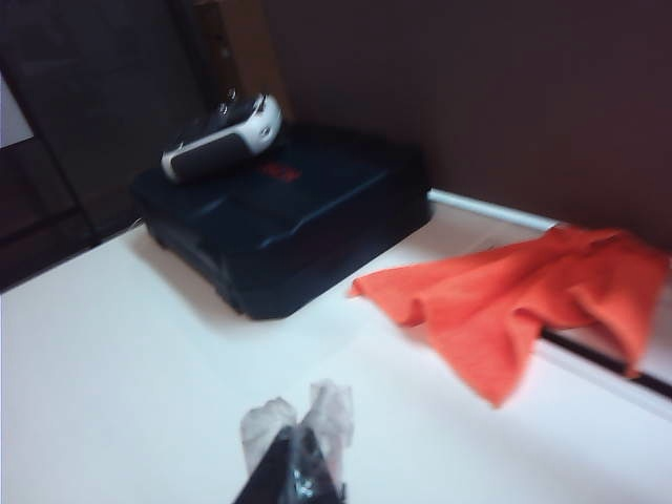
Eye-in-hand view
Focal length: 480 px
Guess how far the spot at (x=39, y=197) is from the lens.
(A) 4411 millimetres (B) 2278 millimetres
B
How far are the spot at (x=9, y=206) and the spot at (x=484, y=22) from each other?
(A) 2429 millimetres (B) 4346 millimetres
A
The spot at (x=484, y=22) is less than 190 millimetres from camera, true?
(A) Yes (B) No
B
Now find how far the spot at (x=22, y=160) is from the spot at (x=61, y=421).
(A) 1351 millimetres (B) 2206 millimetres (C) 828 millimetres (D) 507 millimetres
B
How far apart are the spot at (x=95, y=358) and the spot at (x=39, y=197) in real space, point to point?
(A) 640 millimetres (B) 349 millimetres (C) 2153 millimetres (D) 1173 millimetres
C
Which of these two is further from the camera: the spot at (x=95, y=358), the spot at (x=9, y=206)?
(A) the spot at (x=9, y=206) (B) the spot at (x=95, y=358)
A
